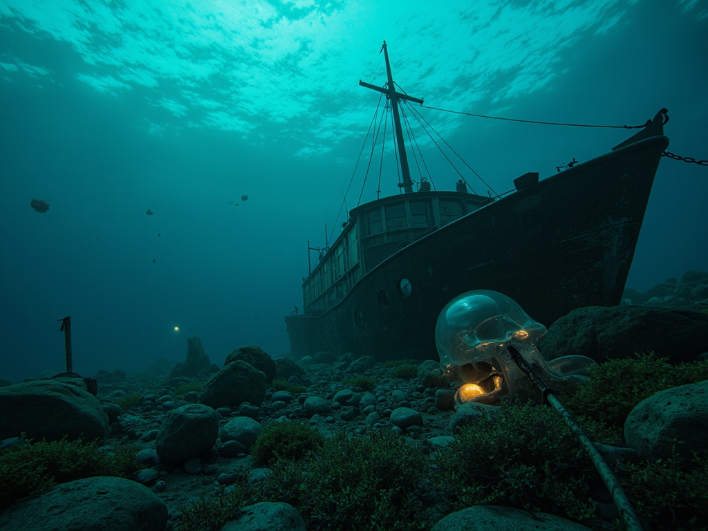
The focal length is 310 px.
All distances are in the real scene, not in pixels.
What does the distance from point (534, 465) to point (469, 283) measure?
20.2 feet

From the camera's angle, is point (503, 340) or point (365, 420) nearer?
point (503, 340)

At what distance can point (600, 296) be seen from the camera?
683 centimetres

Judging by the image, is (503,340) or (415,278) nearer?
(503,340)

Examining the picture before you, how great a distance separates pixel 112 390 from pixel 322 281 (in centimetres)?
1404

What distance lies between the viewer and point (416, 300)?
9.90 meters

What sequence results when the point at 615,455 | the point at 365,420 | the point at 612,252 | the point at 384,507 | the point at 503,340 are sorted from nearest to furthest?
the point at 384,507 < the point at 615,455 < the point at 503,340 < the point at 365,420 < the point at 612,252

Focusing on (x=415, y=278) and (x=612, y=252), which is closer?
(x=612, y=252)

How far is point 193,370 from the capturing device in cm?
1816

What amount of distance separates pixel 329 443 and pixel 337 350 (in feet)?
47.3

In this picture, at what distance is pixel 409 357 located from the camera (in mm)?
10666

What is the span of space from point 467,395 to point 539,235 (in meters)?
4.32

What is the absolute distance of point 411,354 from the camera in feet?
34.7

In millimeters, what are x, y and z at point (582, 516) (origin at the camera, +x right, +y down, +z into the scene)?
(1406, 1574, 2062)

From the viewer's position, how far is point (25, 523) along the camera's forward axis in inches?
72.7

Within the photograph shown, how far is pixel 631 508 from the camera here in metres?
1.71

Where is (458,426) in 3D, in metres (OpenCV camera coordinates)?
(1.19, 1.88, 3.71)

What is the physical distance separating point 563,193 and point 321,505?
24.2 ft

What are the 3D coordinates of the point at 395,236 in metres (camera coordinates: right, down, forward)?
(1.70, -1.22, 13.55)

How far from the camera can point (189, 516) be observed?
2.36 meters

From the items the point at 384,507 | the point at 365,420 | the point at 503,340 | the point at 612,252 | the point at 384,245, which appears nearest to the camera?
the point at 384,507

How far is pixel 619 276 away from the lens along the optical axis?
6657 mm

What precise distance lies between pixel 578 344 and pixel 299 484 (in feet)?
15.1
